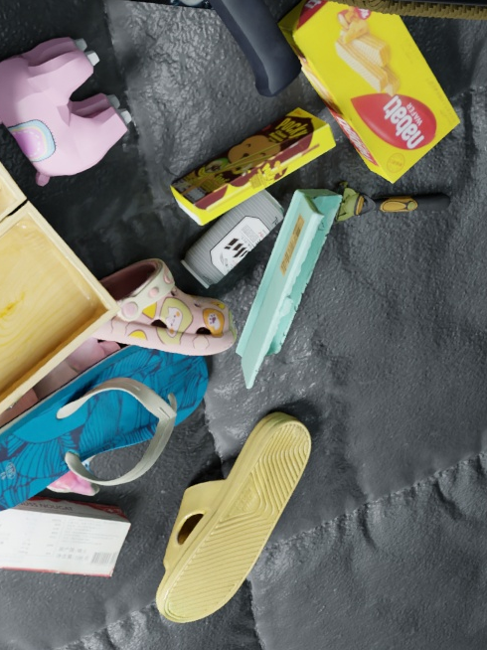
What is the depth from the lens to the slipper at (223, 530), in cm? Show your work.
Opposite edges: (281, 412), (170, 621)
Real span across the view ≈ 27.0 cm
Span in pixels = sqrt((281 - 170)^2 + (621 - 412)^2) = 237 px
Focal length ≈ 910 px
Depth = focal length * real span / span in pixels = 910 * 27.0 / 237 = 103.7 cm
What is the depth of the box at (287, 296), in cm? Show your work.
Opposite edges: (324, 189), (245, 387)
Real span across the view ≈ 21.0 cm
Span in pixels = sqrt((324 - 245)^2 + (387 - 189)^2) = 213 px
Depth = focal length * real span / span in pixels = 910 * 21.0 / 213 = 89.7 cm
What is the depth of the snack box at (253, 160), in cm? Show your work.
Opposite edges: (182, 210), (327, 123)
Real span across the view ≈ 15.8 cm
Span in pixels = sqrt((327 - 182)^2 + (210 - 123)^2) = 169 px
Depth = focal length * real span / span in pixels = 910 * 15.8 / 169 = 85.1 cm
